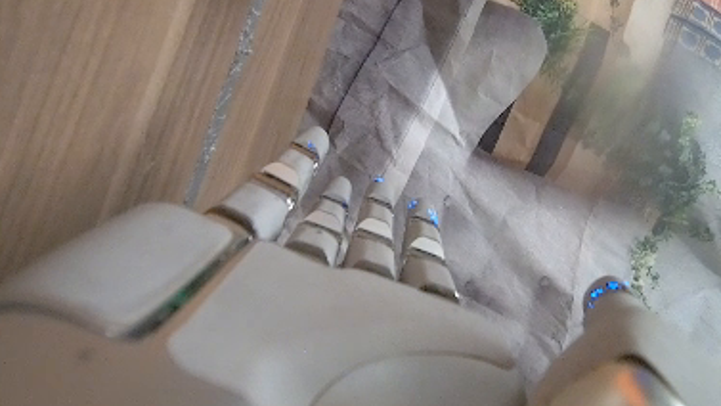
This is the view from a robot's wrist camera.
Operator: Is the surface at (649, 27) less than 32 cm away from where the picture was taken?
1: Yes
2: No
Robot: 2
Operator: Is the surface at (174, 35) less than 40 cm away from where the picture was taken?
1: No
2: Yes
Robot: 2
Operator: Is the surface at (442, 67) less than 100 cm away from where the picture was taken?
1: No
2: Yes
Robot: 2
Operator: Is the surface at (605, 263) less than 70 cm away from where the picture was taken?
1: No
2: Yes
Robot: 2
Operator: Is the surface at (643, 179) less than 70 cm away from where the picture was taken?
1: No
2: Yes
Robot: 2
Operator: Is the surface at (557, 58) less than 20 cm away from where the picture was taken?
1: Yes
2: No
Robot: 2
Operator: Find the distance between the surface at (274, 12) and the camera.
1: 12 cm
2: 19 cm
3: 30 cm
Robot: 3
Operator: Measure how far the surface at (649, 27) and the surface at (643, 179) are from each other.
1: 33 cm
2: 18 cm
Robot: 2
